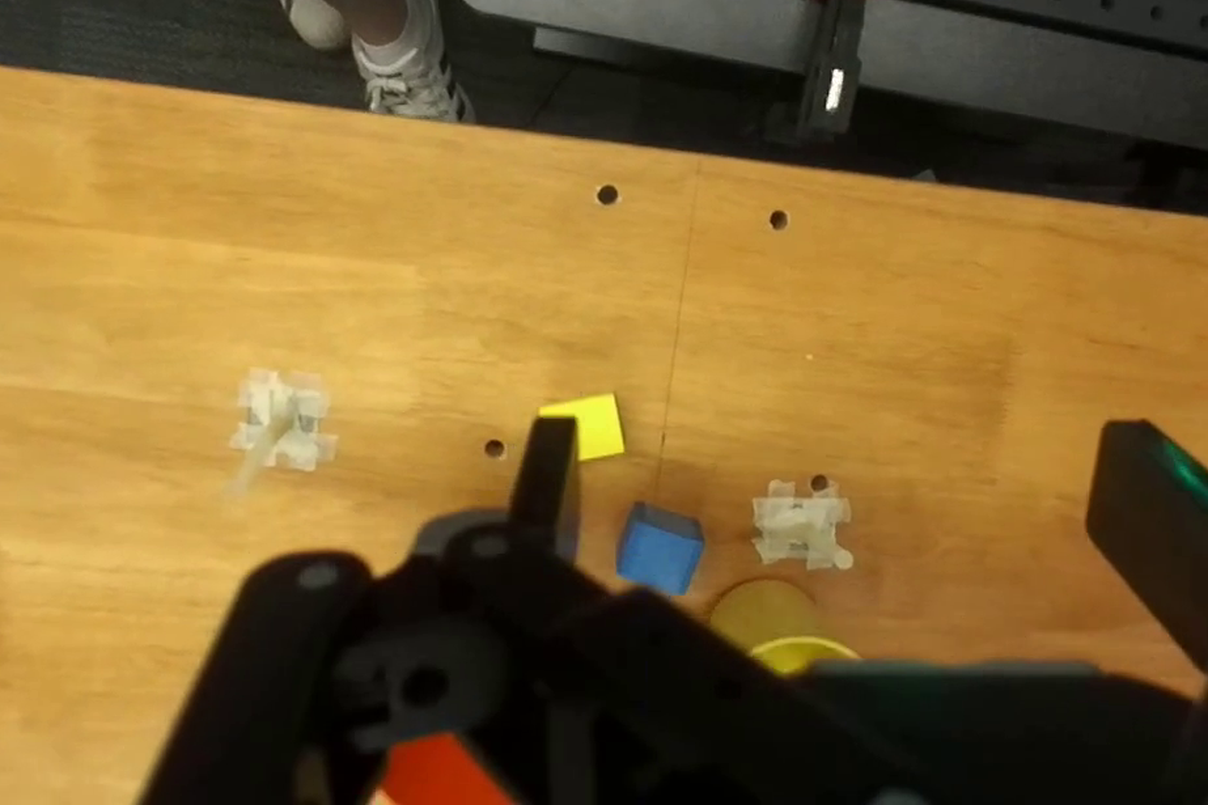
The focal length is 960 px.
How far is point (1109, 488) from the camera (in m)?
0.155
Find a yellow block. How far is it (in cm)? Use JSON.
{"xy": [598, 403], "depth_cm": 43.4}
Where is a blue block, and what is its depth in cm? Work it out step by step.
Position in the image: (662, 541)
Edge pixels: (622, 536), (698, 562)
Size in pixels = sqrt((698 - 622)**2 + (562 - 536)**2) = 80 px
True size ~ 3.7 cm
Distance = focal length * true size / size in pixels = 960 * 3.7 / 80 = 44.4 cm
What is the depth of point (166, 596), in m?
0.472
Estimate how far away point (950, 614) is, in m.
0.492
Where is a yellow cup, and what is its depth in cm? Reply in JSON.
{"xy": [767, 610], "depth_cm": 44.6}
